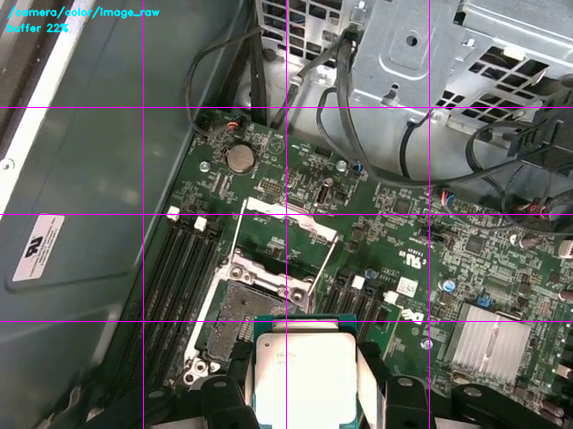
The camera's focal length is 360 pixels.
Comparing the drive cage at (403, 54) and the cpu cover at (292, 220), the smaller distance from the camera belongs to the drive cage.
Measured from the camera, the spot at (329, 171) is 262 millimetres away.
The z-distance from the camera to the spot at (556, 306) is 250 millimetres.
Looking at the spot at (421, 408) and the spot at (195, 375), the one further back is the spot at (195, 375).
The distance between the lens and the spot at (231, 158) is 259 millimetres.
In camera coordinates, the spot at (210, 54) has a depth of 243 millimetres.
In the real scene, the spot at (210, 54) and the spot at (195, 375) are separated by 225 millimetres, point to point.
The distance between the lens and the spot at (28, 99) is 114 millimetres.
